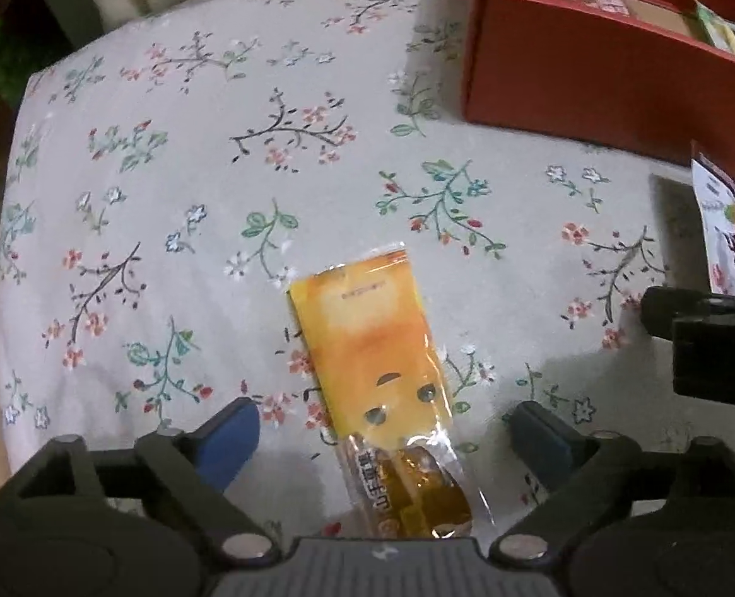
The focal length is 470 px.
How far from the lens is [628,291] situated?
163 mm

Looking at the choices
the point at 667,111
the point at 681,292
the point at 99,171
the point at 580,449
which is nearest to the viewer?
the point at 580,449

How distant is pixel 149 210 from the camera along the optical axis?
0.185m

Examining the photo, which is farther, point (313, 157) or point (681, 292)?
point (313, 157)

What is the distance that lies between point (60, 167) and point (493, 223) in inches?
8.33

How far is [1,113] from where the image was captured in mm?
261

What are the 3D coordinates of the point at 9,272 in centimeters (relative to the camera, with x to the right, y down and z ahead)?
(-17.3, -1.2, 17.8)

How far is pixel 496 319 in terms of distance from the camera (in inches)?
6.37

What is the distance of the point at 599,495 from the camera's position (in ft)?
0.231

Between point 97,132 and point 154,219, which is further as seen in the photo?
point 97,132

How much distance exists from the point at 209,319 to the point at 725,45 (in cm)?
34.0

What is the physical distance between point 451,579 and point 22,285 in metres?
0.215

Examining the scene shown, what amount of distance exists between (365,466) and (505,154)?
0.137 metres

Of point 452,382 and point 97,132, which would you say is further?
point 97,132

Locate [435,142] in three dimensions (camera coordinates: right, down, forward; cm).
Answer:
(2.8, -6.6, 19.0)

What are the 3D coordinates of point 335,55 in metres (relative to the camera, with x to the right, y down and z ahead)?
(-0.017, -0.123, 0.214)

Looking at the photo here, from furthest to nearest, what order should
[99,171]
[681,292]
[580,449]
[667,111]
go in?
[99,171] → [667,111] → [681,292] → [580,449]

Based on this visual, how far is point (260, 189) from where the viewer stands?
0.608 ft

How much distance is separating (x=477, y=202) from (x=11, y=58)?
35.3 cm

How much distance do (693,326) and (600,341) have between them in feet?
0.198

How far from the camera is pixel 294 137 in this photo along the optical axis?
19.4cm

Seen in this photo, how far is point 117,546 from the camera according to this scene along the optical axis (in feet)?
0.179

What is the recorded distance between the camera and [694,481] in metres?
0.070
